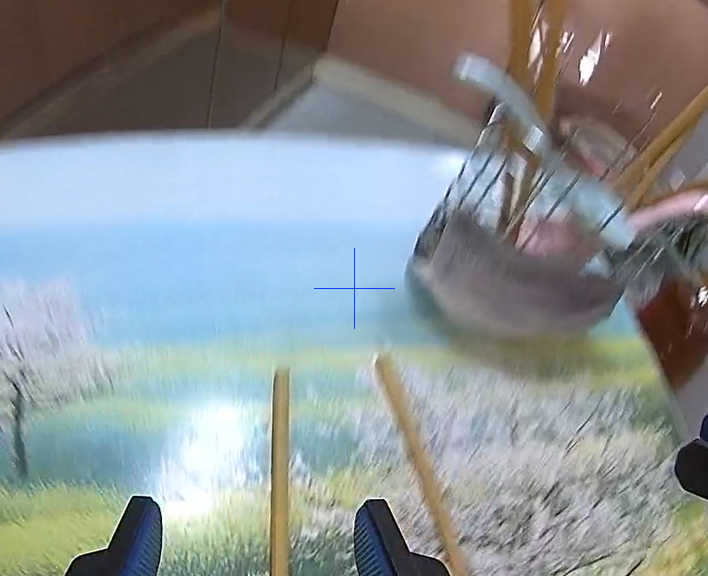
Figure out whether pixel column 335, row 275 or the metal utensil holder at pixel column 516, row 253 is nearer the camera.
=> The metal utensil holder at pixel column 516, row 253.
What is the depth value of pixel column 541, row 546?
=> 0.259m.
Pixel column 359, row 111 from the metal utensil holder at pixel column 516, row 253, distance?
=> 1.125m.
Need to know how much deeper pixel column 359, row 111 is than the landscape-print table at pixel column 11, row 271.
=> 1.057m.
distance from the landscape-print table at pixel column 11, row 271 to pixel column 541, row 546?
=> 0.351m.
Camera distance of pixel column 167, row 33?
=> 0.571m.
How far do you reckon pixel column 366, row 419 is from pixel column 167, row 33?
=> 0.545m.
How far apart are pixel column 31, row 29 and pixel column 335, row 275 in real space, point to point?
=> 0.347m.
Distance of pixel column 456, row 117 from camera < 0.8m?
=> No.
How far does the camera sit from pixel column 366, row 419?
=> 0.274m.
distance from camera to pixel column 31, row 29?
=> 0.354m.
